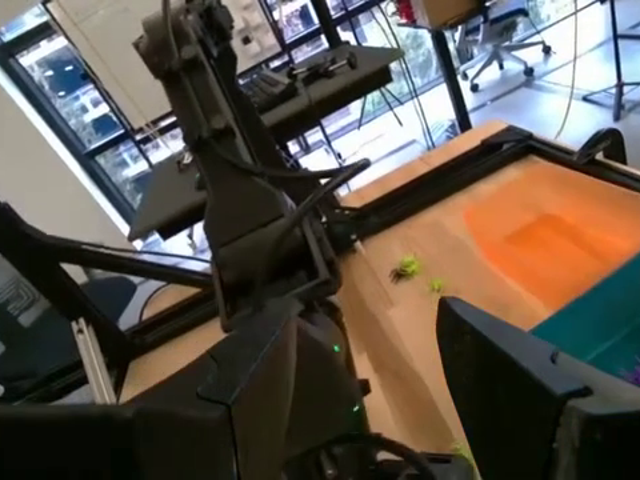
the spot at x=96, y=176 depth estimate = 3.5m
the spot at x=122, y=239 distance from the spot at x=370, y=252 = 3.3m
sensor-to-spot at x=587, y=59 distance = 2.9m
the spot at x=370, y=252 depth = 0.7m
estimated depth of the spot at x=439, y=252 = 0.6m
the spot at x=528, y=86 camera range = 2.9m
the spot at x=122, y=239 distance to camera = 3.5m
